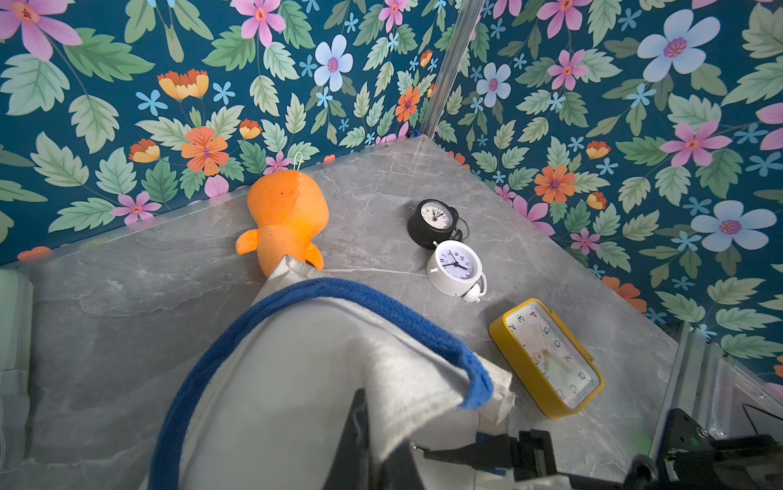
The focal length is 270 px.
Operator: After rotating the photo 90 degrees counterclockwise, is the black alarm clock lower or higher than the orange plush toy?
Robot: Higher
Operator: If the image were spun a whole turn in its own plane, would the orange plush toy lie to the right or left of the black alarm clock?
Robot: Left
